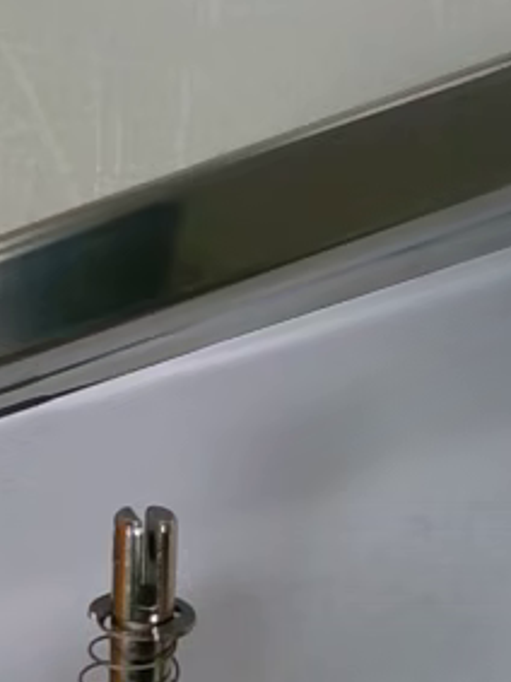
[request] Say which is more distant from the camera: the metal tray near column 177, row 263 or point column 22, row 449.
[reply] Point column 22, row 449.
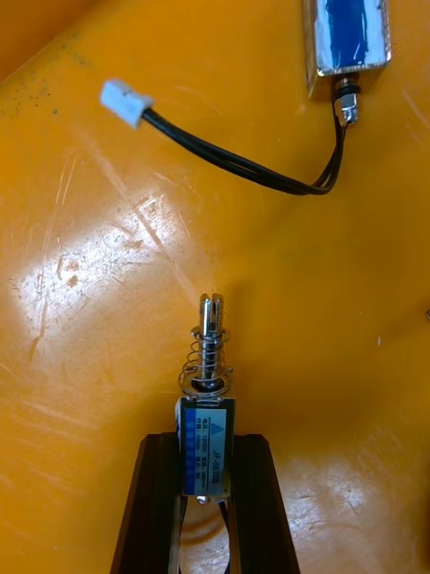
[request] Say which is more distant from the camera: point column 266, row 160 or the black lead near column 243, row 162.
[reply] Point column 266, row 160.
